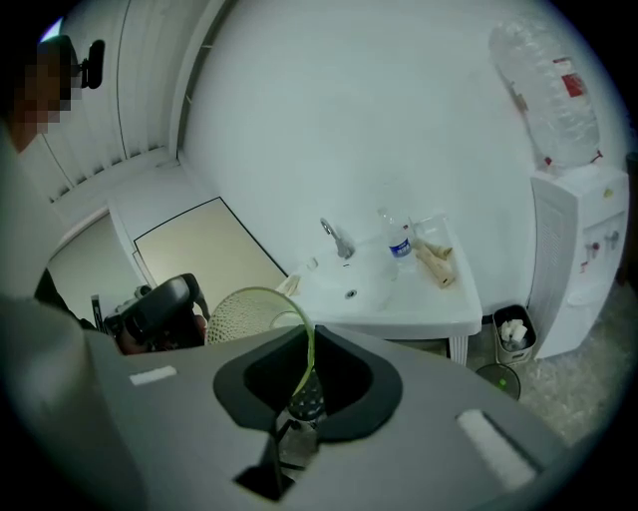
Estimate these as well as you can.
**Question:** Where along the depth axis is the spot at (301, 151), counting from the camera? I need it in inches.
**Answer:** Approx. 26.8 in.

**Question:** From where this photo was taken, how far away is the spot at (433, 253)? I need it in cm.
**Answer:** Approx. 40.0 cm.

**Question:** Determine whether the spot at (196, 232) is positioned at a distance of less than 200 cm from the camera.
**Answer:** Yes.

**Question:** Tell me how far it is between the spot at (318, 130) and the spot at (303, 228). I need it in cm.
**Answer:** Approx. 56.0 cm.

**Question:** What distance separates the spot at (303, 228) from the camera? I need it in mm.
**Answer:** Approx. 959 mm.

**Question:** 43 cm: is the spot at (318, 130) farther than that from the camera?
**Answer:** Yes.

